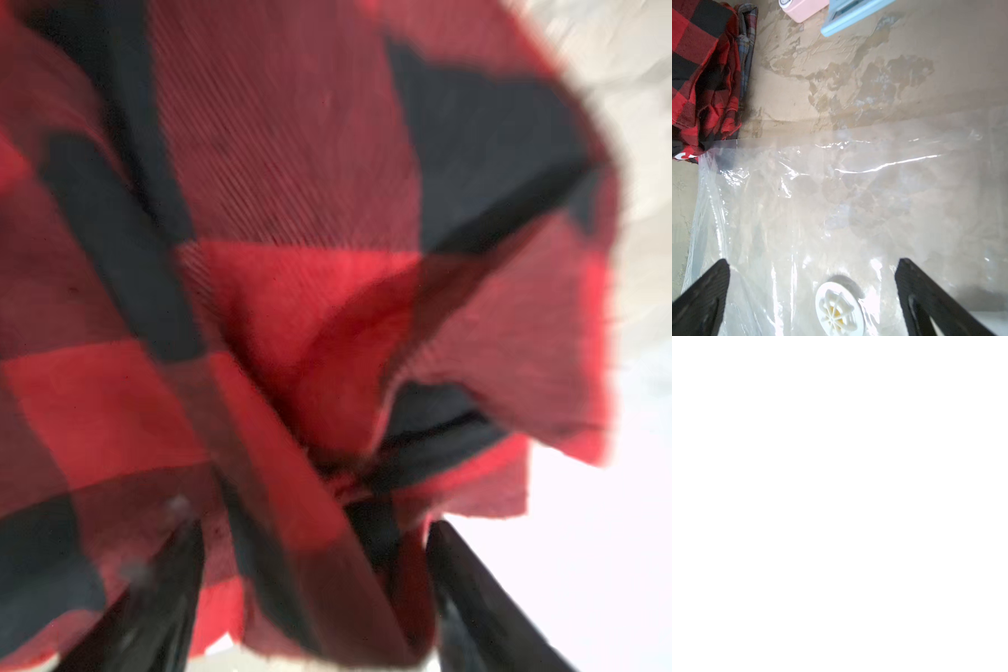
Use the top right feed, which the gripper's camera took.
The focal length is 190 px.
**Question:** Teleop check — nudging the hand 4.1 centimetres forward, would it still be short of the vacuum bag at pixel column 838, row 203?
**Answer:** Yes.

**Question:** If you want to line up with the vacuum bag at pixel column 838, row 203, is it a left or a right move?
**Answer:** right

